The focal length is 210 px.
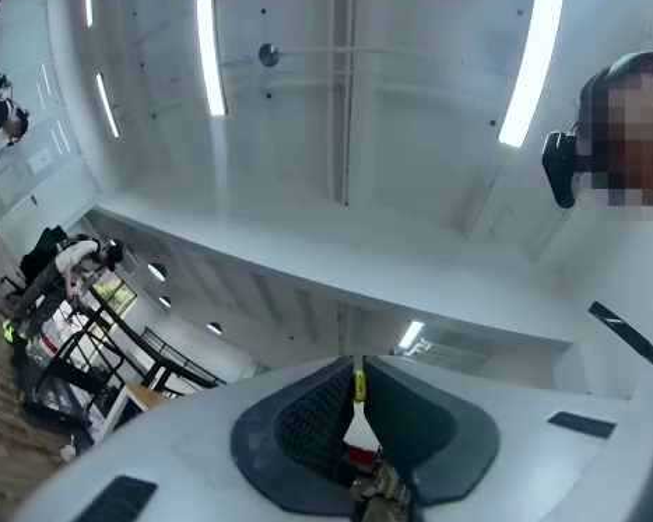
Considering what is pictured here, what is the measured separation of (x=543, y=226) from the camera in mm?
1647

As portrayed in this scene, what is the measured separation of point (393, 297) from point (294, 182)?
7.165 ft

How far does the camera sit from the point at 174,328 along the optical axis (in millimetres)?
7509

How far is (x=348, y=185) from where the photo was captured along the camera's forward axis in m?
2.423

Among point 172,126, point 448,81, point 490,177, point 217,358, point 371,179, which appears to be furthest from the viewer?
point 217,358

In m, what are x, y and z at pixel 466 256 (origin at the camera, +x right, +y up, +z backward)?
(1.473, 0.038, -1.954)

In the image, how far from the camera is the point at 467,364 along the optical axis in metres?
3.325

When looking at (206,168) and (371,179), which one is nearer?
(371,179)

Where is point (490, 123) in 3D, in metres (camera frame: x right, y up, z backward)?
(1.486, 1.289, -1.403)

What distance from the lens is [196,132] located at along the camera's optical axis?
10.019 feet

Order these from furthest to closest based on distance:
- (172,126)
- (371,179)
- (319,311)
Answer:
1. (319,311)
2. (172,126)
3. (371,179)

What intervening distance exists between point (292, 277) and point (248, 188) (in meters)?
1.912

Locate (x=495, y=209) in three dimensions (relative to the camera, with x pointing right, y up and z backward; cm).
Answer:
(175.1, 54.1, -176.3)

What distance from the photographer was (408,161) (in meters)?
2.037

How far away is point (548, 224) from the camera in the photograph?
156.7 centimetres

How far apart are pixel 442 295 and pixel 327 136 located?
2003 mm

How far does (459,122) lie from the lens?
60.64 inches

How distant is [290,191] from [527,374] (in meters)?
5.079

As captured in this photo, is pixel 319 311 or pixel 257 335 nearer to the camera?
pixel 319 311

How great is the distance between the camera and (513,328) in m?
1.365

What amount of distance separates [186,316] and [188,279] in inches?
67.80

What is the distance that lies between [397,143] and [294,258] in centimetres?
160.1

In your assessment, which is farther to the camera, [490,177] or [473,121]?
[490,177]
